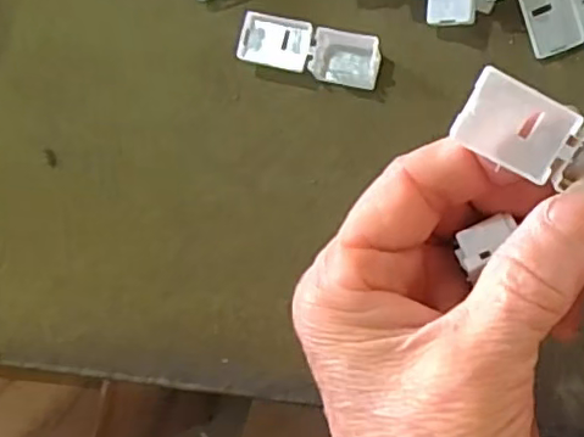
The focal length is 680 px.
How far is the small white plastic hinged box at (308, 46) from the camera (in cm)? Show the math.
Endpoints: (238, 36), (380, 66)
Actual size: about 5.8 cm
Apparent size = sqrt((380 - 238)^2 + (66 - 36)^2) = 145 px
Depth = focal length * actual size / apparent size = 680 * 5.8 / 145 = 27.2 cm
